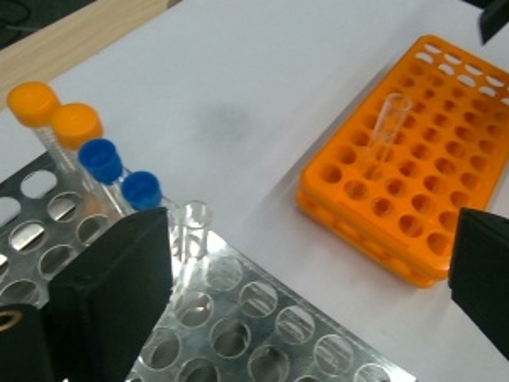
(1) Which object, the orange rack at [389, 207] or the orange cap at [77, 124], has the smaller real-world dimensions?
Solution: the orange cap
(2) The blue cap at [141, 196] needs to end up where the orange cap at [77, 124] is; how far left/right, up/down and forward/back should it go by the camera's axes?
Solution: 3.3 centimetres left / 3.3 centimetres up / 0.8 centimetres forward
(3) Destination is the orange rack at [389, 207]. Moving the orange cap at [77, 124] there: closer to the camera or farther from the camera?
Solution: farther
(4) Which side of the image would the orange rack at [389, 207] move toward on its way to the blue cap at [141, 196], the left or the right?
Solution: left
(5) On the screen, which way vertically is the orange cap at [77, 124] from the orange rack at [389, 207]? Up or down?
Solution: up
